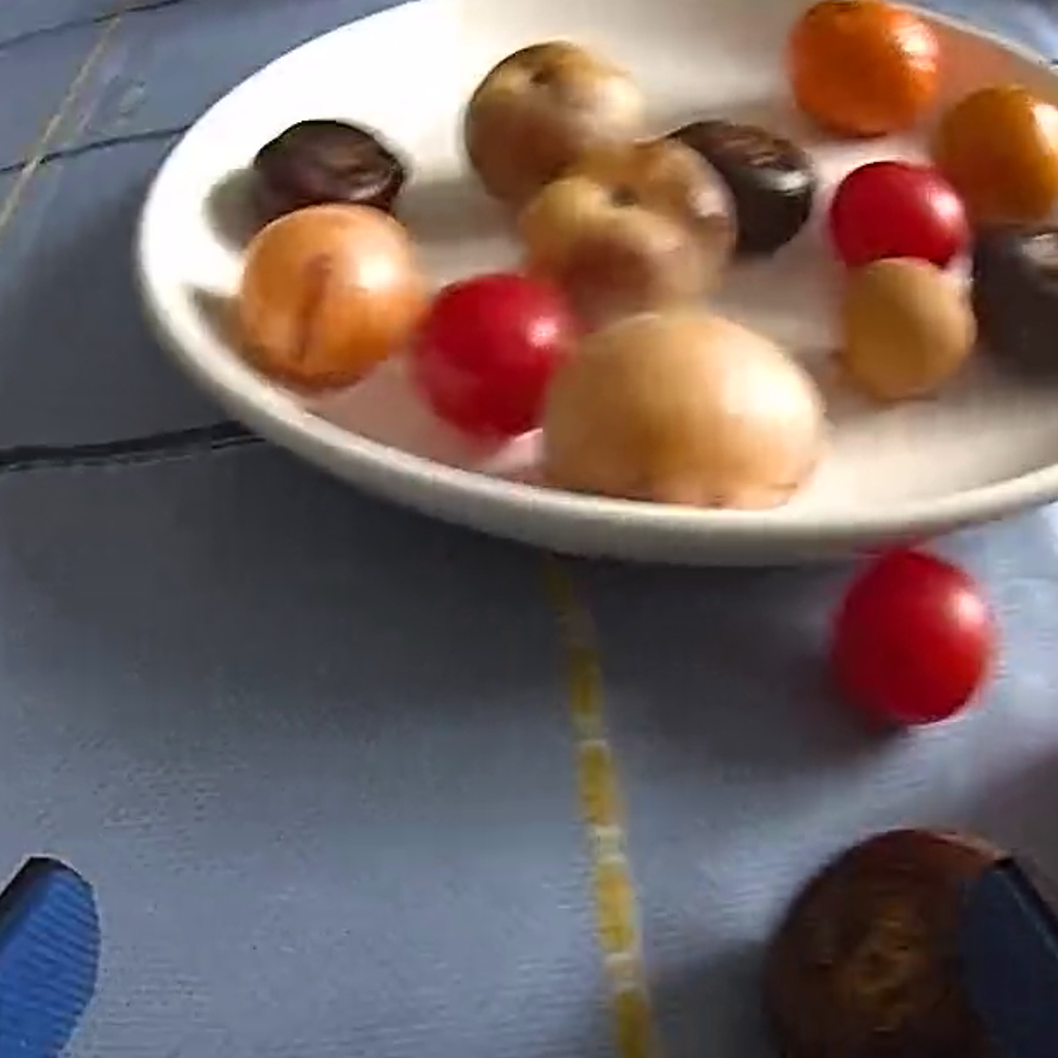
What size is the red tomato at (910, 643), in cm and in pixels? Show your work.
Actual size ≈ 2.7 cm
Edge pixels: (871, 713), (955, 566)
Apparent size = √((955 − 871)² + (713 − 566)²) = 169 px
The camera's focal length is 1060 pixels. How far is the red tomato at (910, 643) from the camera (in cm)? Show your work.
Distance = focal length × actual size / apparent size = 1060 × 2.7 / 169 = 16.9 cm
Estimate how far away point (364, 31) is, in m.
0.29
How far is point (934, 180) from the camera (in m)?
0.21
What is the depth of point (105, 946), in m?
0.15
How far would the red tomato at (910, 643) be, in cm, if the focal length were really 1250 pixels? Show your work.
Distance = focal length × actual size / apparent size = 1250 × 2.7 / 169 = 20.0 cm
